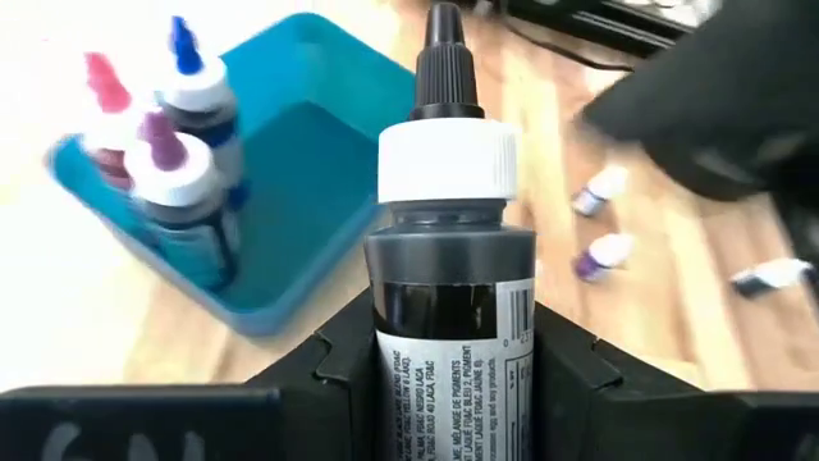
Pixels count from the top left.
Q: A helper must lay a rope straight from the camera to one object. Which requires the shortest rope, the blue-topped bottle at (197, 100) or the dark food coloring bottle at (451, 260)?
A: The dark food coloring bottle
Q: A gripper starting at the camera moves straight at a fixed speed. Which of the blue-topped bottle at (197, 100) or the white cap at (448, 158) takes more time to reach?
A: The blue-topped bottle
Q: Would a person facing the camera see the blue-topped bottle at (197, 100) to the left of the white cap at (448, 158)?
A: No
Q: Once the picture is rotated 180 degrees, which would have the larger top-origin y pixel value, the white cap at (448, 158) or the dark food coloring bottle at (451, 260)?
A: The white cap
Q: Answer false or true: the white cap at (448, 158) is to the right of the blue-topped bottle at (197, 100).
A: True
